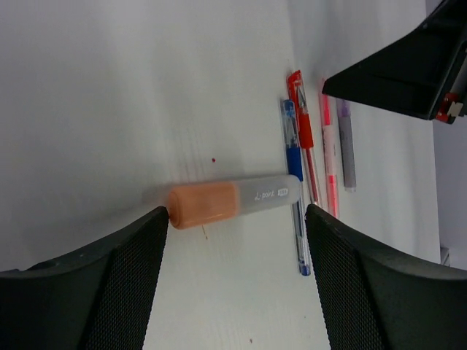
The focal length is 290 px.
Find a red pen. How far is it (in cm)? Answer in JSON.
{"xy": [295, 87], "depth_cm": 23.9}
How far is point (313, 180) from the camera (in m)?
0.264
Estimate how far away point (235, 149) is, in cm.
20.0
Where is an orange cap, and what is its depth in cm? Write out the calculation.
Pixel: (203, 203)
Endpoints: (201, 183), (205, 223)
Size in pixels = √((205 - 201)² + (223 - 183)²) = 40 px
Actual size ≈ 2.3 cm
Depth = focal length · actual size / size in pixels = 290 · 2.3 / 40 = 16.7 cm
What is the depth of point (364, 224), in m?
0.346
